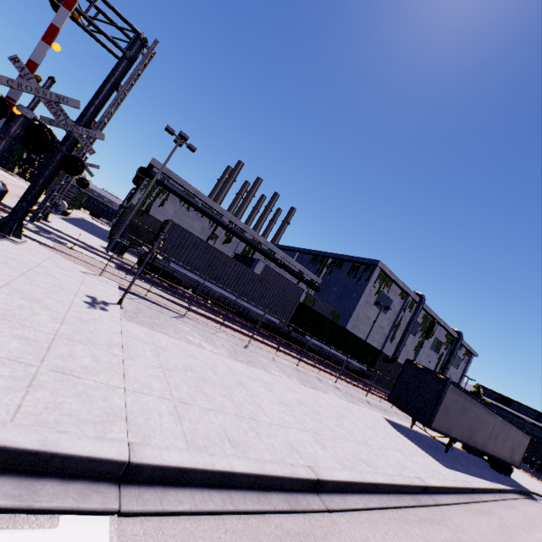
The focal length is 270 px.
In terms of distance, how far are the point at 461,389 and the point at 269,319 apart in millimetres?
13085

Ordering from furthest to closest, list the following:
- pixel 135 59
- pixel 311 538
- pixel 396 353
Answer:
pixel 396 353
pixel 135 59
pixel 311 538

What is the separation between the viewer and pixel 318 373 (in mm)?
18625

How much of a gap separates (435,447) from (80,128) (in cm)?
2305

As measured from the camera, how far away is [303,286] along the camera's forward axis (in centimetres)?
4600

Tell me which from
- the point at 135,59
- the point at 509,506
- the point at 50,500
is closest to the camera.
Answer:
the point at 50,500

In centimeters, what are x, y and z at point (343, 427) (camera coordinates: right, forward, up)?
(251, 938, -541)

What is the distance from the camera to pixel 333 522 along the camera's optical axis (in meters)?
4.58

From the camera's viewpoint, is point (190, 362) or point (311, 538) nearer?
point (311, 538)

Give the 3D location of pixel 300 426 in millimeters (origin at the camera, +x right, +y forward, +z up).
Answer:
(780, 7234, -4148)

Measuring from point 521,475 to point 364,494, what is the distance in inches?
1372

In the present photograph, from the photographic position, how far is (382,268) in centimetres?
3894

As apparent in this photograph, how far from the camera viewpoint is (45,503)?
250 cm

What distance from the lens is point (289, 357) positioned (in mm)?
18219

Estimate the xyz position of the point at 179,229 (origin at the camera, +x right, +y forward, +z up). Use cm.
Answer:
(-604, 1783, 270)

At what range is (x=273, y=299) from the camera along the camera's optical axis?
73.2 feet

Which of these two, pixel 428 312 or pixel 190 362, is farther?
pixel 428 312

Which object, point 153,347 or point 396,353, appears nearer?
point 153,347

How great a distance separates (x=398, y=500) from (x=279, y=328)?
16546 mm

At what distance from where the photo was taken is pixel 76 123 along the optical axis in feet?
31.7

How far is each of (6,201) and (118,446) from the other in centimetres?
2352

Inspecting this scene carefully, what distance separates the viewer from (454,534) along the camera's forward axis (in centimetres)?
666

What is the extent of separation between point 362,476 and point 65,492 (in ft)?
19.8
